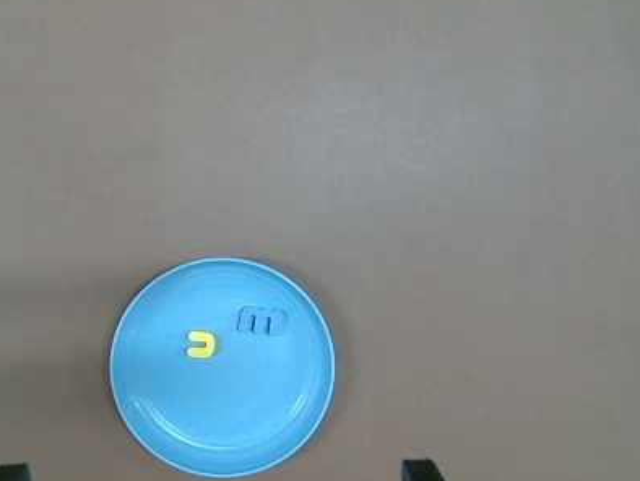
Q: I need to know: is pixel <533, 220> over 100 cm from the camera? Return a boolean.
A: False
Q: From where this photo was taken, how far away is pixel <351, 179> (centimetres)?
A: 57.2 cm.
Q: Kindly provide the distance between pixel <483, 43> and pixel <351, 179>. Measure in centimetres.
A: 16.9 cm.
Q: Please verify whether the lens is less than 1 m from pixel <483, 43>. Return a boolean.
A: True
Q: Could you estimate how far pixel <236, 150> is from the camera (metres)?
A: 0.559 m.
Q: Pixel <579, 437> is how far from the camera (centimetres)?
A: 60.9 cm.
